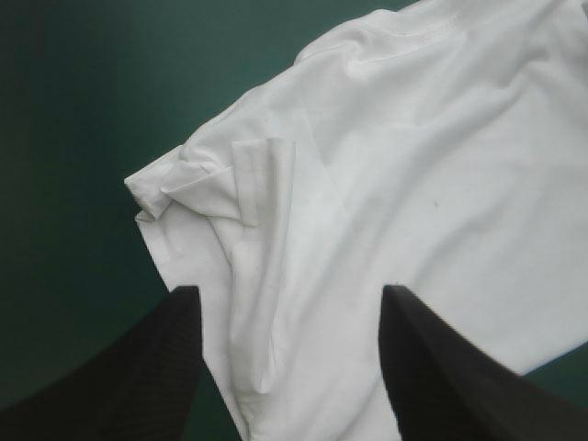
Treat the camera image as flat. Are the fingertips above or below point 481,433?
Above.

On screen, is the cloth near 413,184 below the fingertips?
Nope.

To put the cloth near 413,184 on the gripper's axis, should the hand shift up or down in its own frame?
Down.

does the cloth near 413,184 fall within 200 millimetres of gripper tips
Nope.

